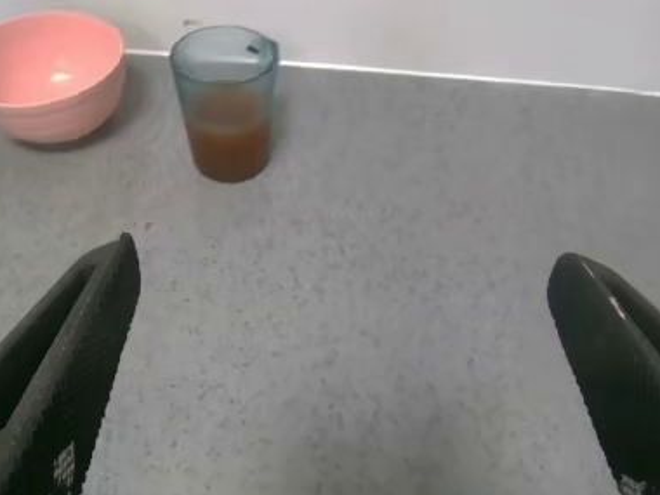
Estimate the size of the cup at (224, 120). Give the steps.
Physical size ≈ 13.0 cm
Opposite edges: (224, 26), (224, 181)
Size in pixels = 181 − 26 = 155 px
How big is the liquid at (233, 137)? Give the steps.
Physical size ≈ 7.0 cm
Opposite edges: (188, 137), (270, 137)
Size in pixels = 270 − 188 = 82 px
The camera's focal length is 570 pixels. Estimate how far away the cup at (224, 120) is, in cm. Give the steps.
Depth = focal length × physical size / size in pixels = 570 × 13.0 / 155 = 47.8 cm
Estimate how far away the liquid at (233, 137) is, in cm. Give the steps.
Depth = focal length × physical size / size in pixels = 570 × 7.0 / 82 = 48.7 cm
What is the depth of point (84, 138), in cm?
54.5
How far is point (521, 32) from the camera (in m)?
0.573
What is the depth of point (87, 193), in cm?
50.1
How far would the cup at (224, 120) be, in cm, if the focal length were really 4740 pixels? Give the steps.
Depth = focal length × physical size / size in pixels = 4740 × 13.0 / 155 = 397.5 cm
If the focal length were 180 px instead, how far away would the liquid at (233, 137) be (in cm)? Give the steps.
Depth = focal length × physical size / size in pixels = 180 × 7.0 / 82 = 15.4 cm
